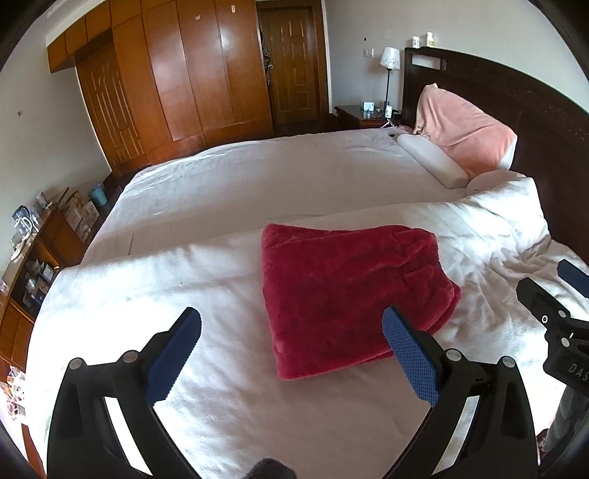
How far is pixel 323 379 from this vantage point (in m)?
0.325

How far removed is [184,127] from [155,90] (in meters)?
0.612

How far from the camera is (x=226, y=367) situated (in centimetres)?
34.9

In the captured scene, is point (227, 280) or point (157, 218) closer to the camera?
point (227, 280)

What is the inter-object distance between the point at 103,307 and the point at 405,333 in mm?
654

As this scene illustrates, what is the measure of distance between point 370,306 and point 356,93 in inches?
99.99

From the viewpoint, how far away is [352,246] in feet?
1.273

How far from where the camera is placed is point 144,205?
963 mm

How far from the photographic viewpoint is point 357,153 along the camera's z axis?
1.133 meters

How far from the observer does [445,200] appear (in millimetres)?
812

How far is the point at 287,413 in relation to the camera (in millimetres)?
290

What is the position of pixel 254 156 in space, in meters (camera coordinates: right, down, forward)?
(-0.221, -0.486, 1.202)

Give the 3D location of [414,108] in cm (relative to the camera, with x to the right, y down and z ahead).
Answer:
(85.1, -94.7, 123.1)

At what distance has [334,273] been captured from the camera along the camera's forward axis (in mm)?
371

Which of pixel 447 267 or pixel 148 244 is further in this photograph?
pixel 148 244

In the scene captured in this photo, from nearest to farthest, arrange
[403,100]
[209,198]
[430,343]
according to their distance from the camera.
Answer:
[430,343] → [209,198] → [403,100]

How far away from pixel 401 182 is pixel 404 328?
979 mm

